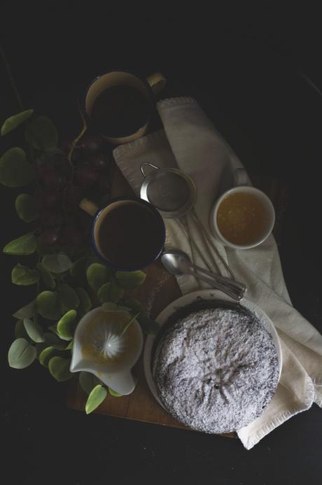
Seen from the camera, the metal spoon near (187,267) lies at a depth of 969 mm.
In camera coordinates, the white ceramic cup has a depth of 956 mm.
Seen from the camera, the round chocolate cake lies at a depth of 907 mm.
